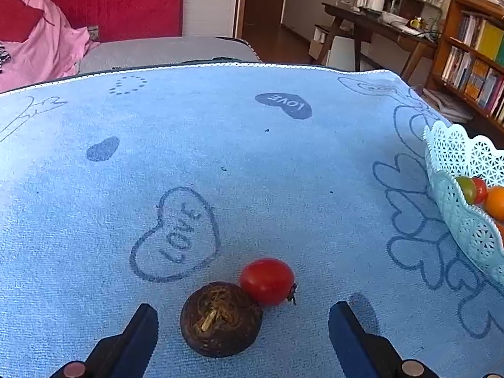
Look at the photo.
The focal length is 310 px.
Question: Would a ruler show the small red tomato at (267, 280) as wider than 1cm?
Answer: Yes

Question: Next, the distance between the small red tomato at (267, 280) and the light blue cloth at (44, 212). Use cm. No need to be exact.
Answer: My estimate is 17cm.

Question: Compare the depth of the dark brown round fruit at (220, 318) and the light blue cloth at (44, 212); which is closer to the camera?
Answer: The dark brown round fruit is closest.

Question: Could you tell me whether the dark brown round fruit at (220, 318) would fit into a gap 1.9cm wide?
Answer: No

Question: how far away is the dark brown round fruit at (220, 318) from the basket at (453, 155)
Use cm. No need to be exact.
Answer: Estimated: 29cm.

